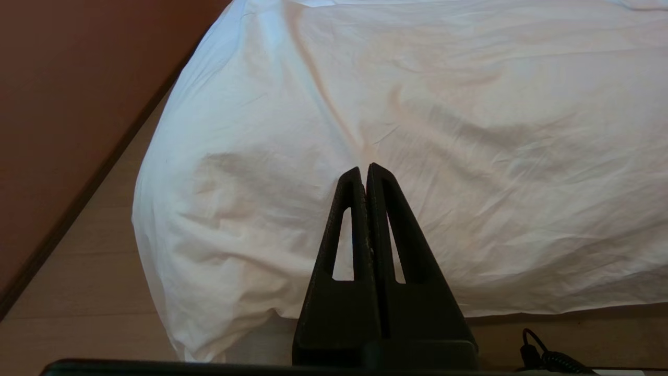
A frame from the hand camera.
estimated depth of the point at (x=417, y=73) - 39cm
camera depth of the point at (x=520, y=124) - 35cm
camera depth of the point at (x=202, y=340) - 36cm
